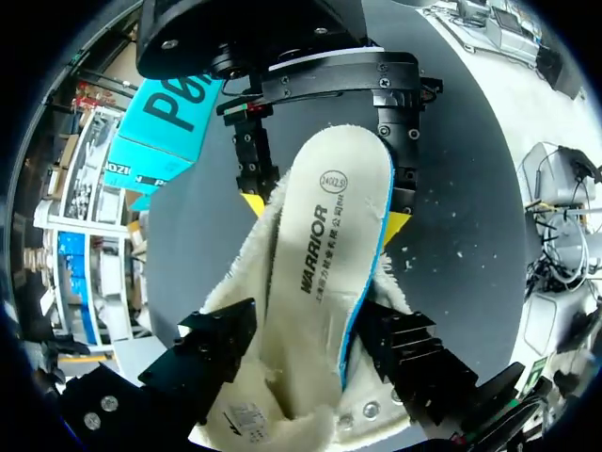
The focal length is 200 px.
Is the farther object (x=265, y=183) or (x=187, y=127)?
(x=187, y=127)

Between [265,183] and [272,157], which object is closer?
[265,183]

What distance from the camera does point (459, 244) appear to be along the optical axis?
11.1cm

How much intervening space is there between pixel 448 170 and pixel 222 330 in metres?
0.174

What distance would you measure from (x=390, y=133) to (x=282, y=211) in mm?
78

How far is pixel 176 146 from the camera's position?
24.1 centimetres

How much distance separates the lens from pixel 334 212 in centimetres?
10.4

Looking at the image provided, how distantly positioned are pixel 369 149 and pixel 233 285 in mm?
105

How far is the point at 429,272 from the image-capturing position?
0.395ft

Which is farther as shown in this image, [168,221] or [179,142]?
[168,221]

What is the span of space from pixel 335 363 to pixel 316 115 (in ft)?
0.685

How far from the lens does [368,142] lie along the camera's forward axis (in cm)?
8.5

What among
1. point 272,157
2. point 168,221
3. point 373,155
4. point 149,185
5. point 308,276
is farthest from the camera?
point 149,185

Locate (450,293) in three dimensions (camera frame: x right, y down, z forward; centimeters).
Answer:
(9.9, 4.2, 11.1)

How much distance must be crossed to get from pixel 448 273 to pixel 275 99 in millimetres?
152

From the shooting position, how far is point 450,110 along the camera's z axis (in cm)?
11.6

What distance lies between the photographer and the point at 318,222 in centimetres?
11.0

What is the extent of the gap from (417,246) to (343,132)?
91 millimetres

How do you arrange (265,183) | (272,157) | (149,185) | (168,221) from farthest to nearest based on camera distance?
1. (149,185)
2. (168,221)
3. (272,157)
4. (265,183)

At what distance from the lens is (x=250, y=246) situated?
0.128 m

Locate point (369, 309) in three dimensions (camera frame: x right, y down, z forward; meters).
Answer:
(0.030, 0.038, 0.091)

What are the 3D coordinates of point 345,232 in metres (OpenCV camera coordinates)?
(0.018, -0.001, 0.099)

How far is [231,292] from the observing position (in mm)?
108
